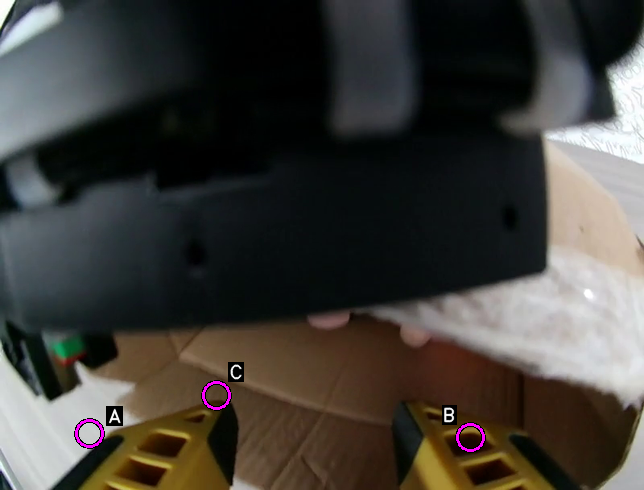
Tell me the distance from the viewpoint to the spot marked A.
The spot marked A sits about 24.1 cm away.
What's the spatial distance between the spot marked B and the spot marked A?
Roughly 35.5 cm in a straight line.
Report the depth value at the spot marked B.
6.8 cm, roughly.
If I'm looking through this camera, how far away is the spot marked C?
It's roughly 16.3 cm from the lens.
